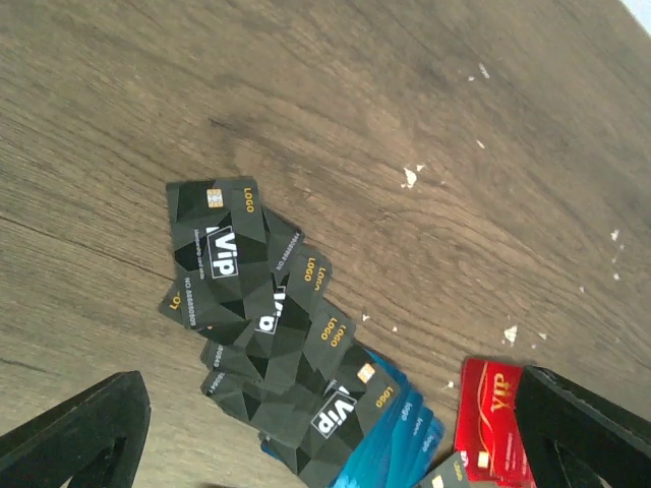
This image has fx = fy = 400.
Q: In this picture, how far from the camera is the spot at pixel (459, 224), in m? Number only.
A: 0.327
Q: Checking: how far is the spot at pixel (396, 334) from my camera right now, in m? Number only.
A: 0.290
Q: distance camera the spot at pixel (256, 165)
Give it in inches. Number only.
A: 10.0
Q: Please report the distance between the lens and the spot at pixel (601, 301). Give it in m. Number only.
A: 0.406
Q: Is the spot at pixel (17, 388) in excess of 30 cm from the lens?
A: nope
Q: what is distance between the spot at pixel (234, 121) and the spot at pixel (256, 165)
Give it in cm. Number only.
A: 3.0
